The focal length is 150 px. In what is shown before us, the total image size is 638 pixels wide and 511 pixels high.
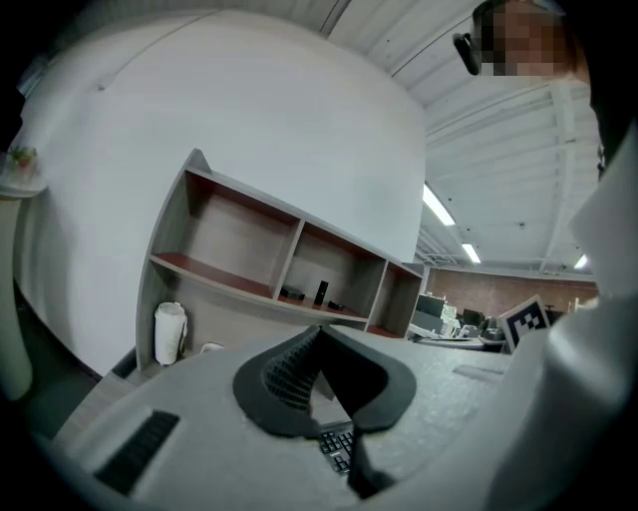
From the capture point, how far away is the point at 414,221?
738 mm

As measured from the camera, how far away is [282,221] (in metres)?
0.44

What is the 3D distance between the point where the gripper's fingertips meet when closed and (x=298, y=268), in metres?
0.39

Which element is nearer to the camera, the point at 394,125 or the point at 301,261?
the point at 301,261

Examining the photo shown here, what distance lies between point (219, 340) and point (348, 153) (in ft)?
2.80

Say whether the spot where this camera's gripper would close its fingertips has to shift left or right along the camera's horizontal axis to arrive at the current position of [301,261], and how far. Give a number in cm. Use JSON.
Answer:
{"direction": "left", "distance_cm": 7.0}

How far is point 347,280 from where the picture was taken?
1.864 ft

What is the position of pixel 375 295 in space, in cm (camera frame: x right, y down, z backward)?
(17.7, 13.6, -45.9)

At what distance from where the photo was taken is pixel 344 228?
1.827 ft

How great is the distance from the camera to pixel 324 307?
42.9 cm

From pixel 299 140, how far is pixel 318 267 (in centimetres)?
48.0

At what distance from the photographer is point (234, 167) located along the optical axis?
15.81 inches

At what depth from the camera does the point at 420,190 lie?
0.78 meters

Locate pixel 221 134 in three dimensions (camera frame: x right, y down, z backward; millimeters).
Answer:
(-332, -404, -373)

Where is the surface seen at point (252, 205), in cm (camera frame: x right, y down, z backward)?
(-18.0, -12.9, -37.0)

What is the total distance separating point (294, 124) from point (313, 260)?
0.53 meters

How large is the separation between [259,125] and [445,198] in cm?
305.0

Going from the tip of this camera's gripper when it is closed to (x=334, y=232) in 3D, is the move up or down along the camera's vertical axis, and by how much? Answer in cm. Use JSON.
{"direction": "up", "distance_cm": 11.2}

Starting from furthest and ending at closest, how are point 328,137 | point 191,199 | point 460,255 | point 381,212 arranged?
1. point 460,255
2. point 381,212
3. point 328,137
4. point 191,199

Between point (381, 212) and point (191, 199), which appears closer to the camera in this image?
point (191, 199)

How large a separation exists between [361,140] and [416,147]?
1.756ft

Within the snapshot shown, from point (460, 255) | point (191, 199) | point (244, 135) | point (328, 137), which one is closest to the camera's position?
point (191, 199)

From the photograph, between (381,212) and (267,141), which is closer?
(267,141)

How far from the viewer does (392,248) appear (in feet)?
2.17

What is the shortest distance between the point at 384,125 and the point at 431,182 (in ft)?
6.38

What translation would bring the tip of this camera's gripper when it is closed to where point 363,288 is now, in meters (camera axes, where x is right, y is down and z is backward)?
(0.146, 0.073, -0.409)

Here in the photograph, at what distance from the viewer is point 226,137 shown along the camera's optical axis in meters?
0.38
